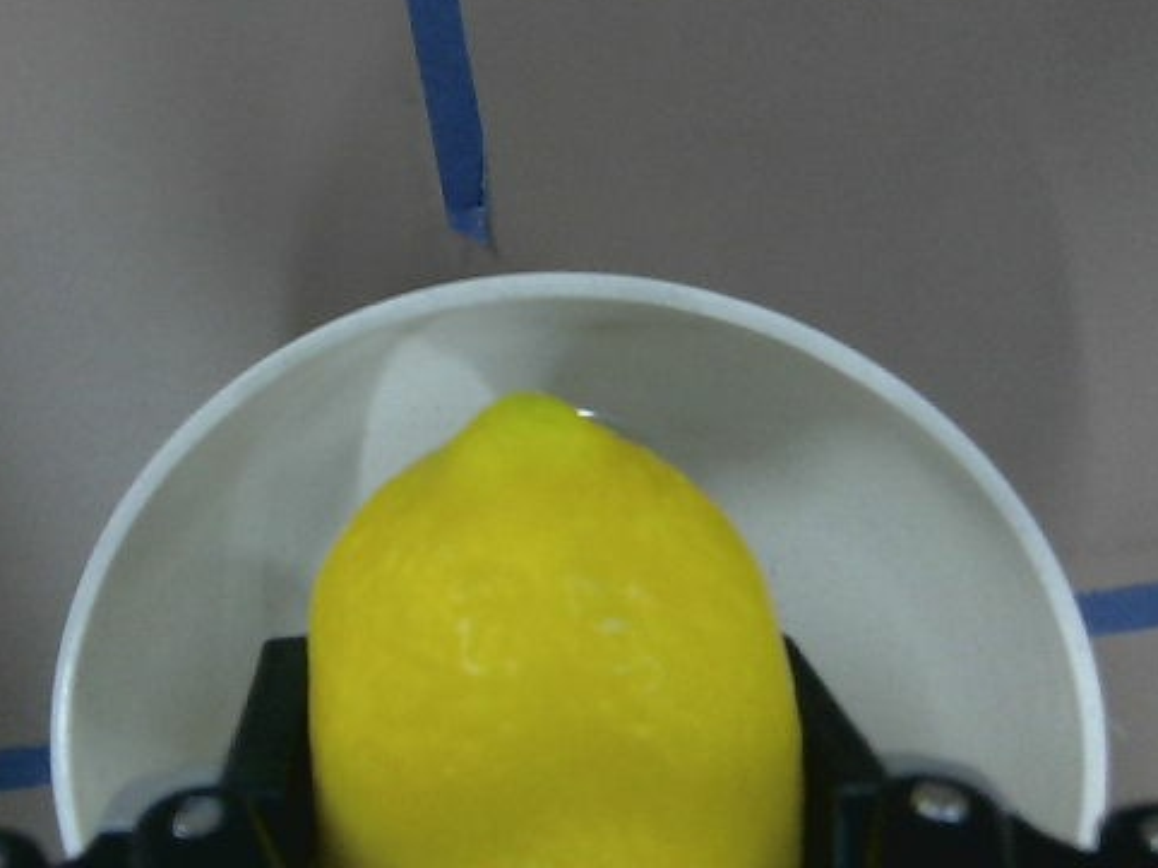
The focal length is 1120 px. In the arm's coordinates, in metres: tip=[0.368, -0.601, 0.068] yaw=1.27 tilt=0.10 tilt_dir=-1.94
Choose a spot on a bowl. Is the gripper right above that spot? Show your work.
Bowl: pixel (916, 580)
Where the gripper would land: (536, 532)
Offset right in the picture ≈ 0.066 m
Offset up in the picture ≈ 0.001 m
Picture right, in the arm's axes = (cos(yaw), sin(yaw)) = (cos(1.27), sin(1.27)) = (0.296, 0.955)
Picture up, in the arm's axes = (-sin(yaw), cos(yaw)) = (-0.955, 0.296)
Move = offset right * picture right + offset up * picture up = 0.066 * (0.296, 0.955) + 0.001 * (-0.955, 0.296) = (0.019, 0.063) m
Target = tip + move = (0.368, -0.601) + (0.019, 0.063) = (0.387, -0.538) m
Distance to move = sqrt(0.019^2 + 0.063^2) = 0.066 m
Lined up (within 0.02 m)? 0.066 >= 0.02, so no
